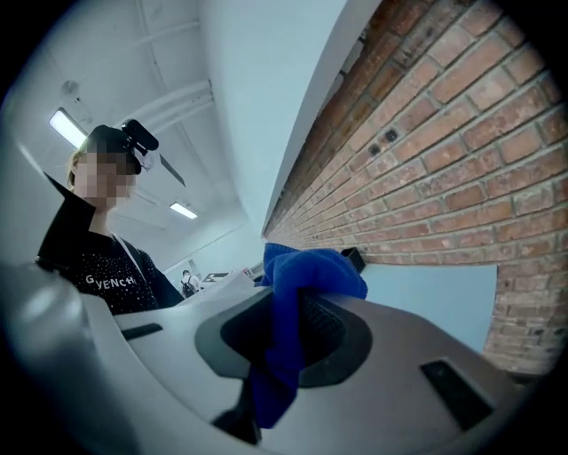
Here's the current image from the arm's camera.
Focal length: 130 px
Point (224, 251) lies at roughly 4380 millimetres from the camera.
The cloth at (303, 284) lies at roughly 95 millimetres from the camera.
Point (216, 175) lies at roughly 2966 millimetres from the camera.
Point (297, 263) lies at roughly 96 millimetres from the camera.
